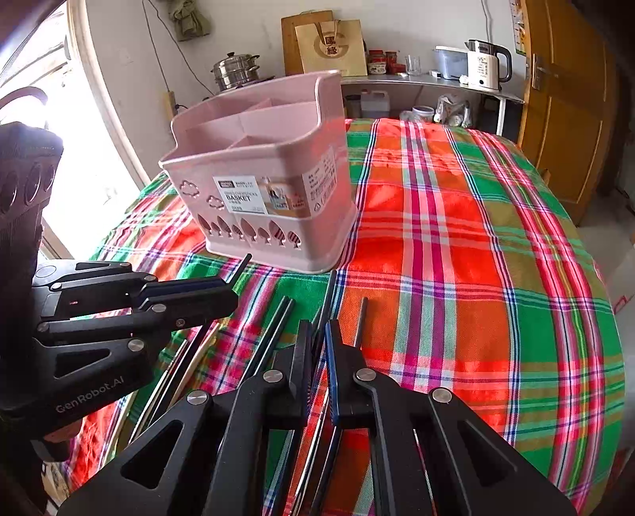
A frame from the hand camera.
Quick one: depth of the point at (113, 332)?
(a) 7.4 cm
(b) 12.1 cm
a
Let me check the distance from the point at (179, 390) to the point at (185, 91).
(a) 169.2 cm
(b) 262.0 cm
a
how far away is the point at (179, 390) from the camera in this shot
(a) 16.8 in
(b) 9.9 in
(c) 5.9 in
c
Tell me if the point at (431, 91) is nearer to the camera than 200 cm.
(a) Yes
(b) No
a
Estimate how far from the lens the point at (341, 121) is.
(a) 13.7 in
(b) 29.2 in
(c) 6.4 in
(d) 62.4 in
c
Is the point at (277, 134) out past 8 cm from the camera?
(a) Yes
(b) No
a
